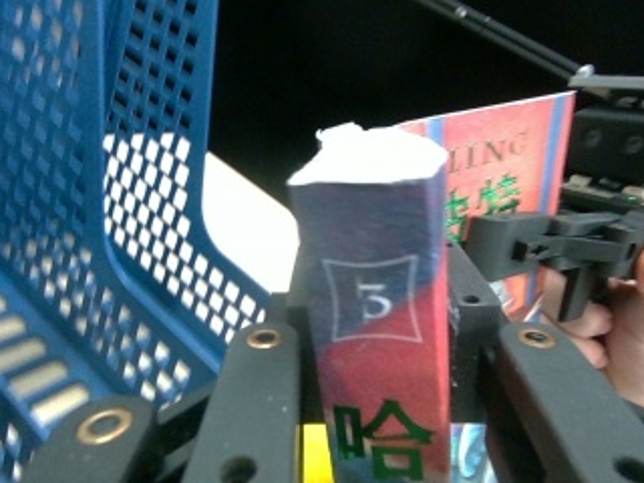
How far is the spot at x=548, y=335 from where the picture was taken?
0.073 m

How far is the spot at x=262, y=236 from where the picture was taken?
0.563 m

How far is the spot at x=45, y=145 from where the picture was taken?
0.275 m

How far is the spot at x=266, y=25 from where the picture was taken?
0.913 m

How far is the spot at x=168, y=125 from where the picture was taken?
0.336 m

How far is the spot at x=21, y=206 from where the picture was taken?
0.301 m

